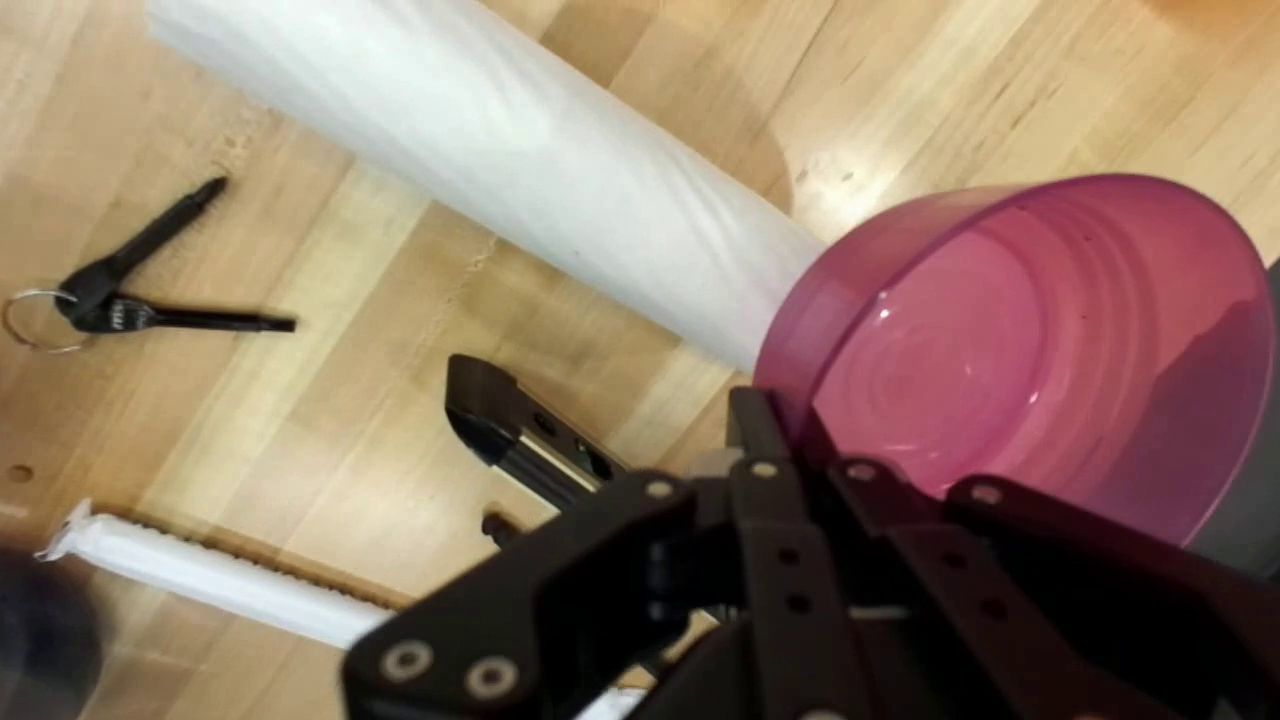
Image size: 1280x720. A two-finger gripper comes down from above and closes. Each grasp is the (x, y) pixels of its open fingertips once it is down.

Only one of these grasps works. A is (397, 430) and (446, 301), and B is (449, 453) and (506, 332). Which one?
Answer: B

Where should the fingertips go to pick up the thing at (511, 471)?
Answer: [[416, 424], [636, 424]]

